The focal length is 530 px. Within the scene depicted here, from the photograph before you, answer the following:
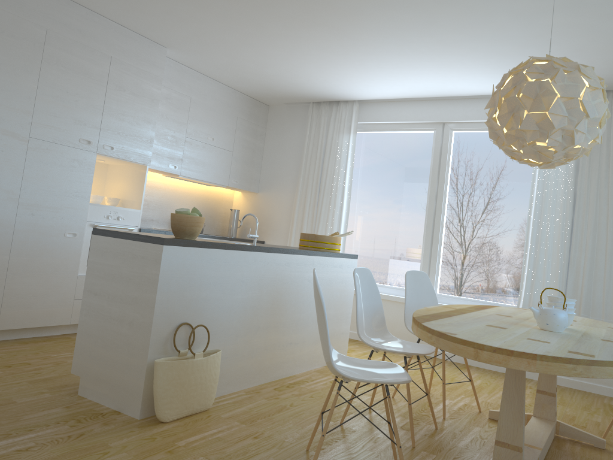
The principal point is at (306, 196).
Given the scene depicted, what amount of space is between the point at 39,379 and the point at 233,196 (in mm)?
4017

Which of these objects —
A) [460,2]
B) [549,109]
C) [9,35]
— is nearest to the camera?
[549,109]

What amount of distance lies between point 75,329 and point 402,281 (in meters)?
3.28

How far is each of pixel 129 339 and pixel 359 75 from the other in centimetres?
344

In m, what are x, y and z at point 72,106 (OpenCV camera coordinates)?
(-1.90, -0.73, 4.31)

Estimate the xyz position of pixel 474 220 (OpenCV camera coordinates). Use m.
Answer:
(1.73, 0.24, 5.47)

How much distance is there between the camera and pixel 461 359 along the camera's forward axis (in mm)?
5259

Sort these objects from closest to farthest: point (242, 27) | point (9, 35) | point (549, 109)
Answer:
point (549, 109) < point (9, 35) < point (242, 27)

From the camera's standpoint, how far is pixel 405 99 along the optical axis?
234 inches

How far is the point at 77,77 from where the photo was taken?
14.2 feet

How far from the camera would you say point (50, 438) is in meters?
2.40

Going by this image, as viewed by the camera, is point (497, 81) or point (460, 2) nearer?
point (460, 2)

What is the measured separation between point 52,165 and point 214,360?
2.22 metres

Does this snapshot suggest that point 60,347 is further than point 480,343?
Yes

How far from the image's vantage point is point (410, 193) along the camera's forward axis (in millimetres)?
5864

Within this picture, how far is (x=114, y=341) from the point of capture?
115 inches

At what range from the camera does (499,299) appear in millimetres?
5242

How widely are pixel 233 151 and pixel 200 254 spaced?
134 inches

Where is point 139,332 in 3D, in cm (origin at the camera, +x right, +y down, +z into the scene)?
(-90, 73, 284)

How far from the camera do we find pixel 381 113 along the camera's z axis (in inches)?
239

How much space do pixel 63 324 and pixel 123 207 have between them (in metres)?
1.24

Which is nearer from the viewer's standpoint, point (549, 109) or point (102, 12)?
point (549, 109)

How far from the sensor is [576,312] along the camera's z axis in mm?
4716
